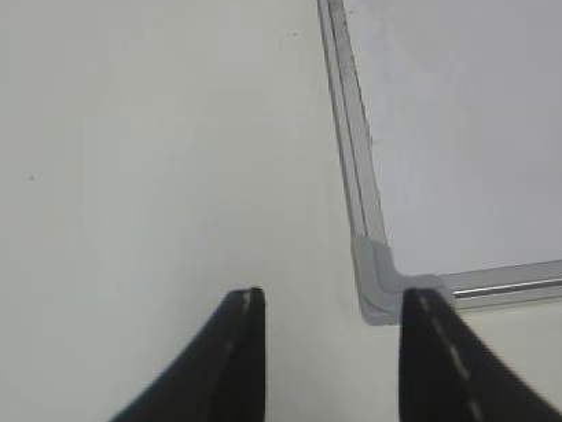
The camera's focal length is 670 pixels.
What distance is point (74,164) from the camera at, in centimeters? 45.4
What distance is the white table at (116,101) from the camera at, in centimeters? 48.2
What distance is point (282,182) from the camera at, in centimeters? 42.2
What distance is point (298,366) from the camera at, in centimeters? 35.6
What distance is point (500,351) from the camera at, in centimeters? 34.6
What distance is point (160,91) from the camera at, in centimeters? 48.1
